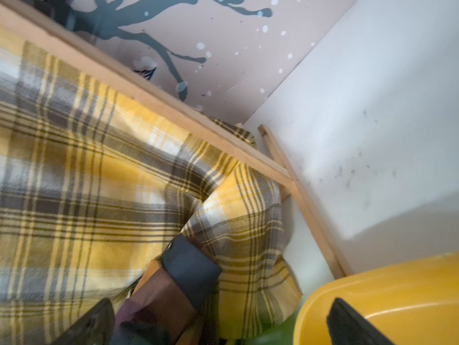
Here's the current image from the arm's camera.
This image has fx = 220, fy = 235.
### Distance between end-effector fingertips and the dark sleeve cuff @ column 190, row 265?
7.2 in.

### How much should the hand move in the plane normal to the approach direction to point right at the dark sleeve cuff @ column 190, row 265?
Left: 1.5 in, then down: 4.5 in.

